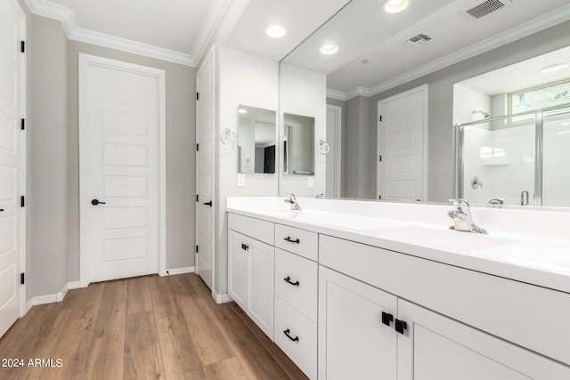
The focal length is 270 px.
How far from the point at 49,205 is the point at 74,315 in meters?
0.98

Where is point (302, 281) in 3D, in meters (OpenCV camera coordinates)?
(0.09, 0.46, 1.36)

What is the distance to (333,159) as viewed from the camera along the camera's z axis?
80.7 inches

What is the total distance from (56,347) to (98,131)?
202cm

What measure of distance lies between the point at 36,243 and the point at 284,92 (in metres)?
2.55

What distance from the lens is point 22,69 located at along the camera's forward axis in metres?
2.14

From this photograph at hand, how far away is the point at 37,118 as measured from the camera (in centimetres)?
234

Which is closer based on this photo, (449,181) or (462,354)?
(462,354)

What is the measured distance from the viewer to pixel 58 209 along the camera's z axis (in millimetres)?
2420

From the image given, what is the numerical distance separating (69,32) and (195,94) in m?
1.25

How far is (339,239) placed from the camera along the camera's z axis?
1.12 metres

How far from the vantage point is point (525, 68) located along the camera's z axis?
1044mm

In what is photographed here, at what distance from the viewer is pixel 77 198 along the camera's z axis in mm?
2725

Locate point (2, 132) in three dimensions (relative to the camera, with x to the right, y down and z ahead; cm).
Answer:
(-192, -39, 184)

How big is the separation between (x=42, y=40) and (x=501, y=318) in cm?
352

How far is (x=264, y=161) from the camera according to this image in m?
2.57

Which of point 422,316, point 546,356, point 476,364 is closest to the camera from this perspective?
point 546,356

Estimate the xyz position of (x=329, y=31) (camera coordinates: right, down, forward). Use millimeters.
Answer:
(334, -1177, 2016)

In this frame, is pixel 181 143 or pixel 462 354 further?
pixel 181 143

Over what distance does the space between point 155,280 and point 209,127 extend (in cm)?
175

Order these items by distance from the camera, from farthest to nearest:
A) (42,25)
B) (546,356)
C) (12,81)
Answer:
(42,25) → (12,81) → (546,356)

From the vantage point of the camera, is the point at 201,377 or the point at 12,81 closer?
the point at 201,377

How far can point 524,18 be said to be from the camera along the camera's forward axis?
1.05 meters
